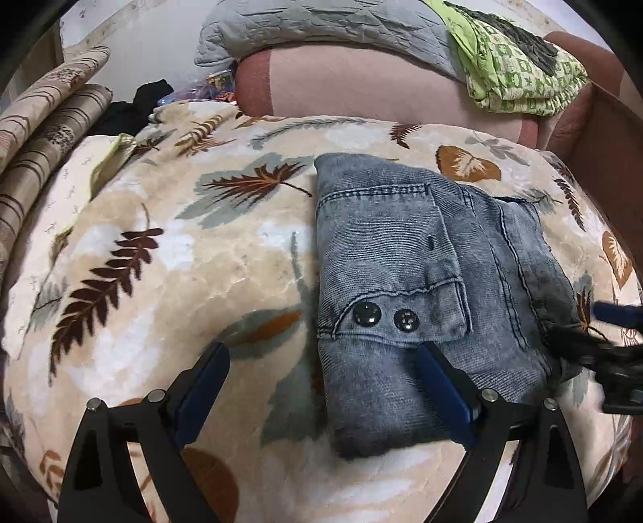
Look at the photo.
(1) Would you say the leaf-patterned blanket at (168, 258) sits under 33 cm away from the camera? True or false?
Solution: True
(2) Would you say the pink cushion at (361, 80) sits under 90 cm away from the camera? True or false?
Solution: True
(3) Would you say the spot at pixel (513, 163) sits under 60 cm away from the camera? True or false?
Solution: True
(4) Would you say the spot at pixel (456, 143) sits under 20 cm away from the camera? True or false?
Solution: False
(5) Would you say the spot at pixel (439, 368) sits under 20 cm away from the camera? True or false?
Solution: True
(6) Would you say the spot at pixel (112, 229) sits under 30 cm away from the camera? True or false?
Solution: True
